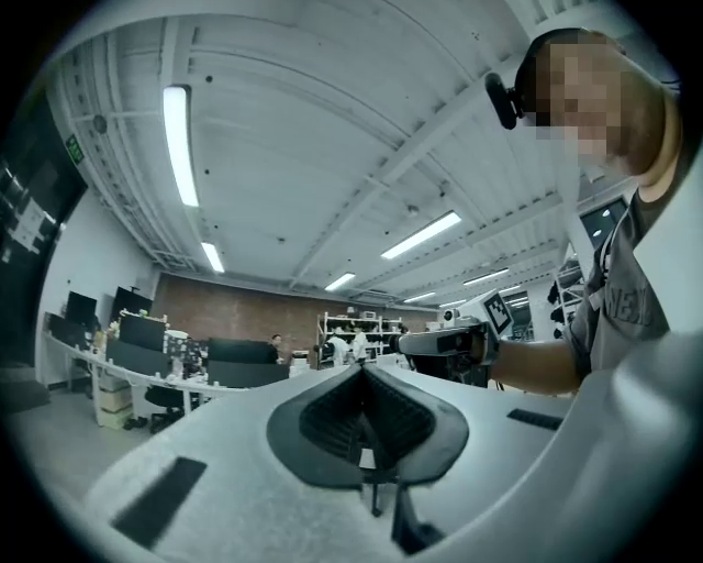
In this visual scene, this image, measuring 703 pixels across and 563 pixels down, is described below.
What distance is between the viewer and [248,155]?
1.217m

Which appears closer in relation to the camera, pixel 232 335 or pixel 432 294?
pixel 232 335

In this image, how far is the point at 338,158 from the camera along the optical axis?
4.569 ft

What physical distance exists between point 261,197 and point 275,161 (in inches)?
22.73

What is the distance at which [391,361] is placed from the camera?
11.841ft

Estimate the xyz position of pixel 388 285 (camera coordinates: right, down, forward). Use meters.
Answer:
(0.948, 0.111, 4.765)

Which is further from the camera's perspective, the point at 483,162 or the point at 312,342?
the point at 312,342

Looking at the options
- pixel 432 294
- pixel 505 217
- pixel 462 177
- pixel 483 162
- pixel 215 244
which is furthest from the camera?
pixel 432 294

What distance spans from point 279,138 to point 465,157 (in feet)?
5.857

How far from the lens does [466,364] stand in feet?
0.632

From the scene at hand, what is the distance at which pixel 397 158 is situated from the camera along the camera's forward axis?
4.191ft

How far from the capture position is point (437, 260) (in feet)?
10.251

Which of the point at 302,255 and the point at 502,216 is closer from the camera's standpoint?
the point at 502,216

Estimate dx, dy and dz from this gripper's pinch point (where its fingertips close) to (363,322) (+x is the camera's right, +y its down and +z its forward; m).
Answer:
(0.210, 1.172, 4.730)

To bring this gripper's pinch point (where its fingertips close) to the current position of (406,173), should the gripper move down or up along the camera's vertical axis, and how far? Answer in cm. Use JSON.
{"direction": "up", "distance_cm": 120.1}

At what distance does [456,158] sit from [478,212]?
1009mm

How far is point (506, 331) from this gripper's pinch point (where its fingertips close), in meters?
0.219

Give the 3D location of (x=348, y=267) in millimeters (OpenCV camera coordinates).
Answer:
(-162, -324, 3863)

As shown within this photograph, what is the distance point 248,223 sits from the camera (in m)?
2.194

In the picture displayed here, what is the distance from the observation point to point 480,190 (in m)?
1.633

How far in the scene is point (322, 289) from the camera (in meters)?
4.841

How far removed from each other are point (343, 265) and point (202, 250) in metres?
2.992

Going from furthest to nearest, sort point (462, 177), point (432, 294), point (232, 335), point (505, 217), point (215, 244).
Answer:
point (432, 294) → point (232, 335) → point (215, 244) → point (505, 217) → point (462, 177)

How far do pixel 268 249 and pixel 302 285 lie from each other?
1830 mm

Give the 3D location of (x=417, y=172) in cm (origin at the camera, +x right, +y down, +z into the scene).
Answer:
(65.3, -115.1, 150.1)

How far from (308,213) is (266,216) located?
0.616m

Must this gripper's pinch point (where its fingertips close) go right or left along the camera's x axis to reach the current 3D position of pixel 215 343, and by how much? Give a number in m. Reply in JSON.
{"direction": "left", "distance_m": 1.367}
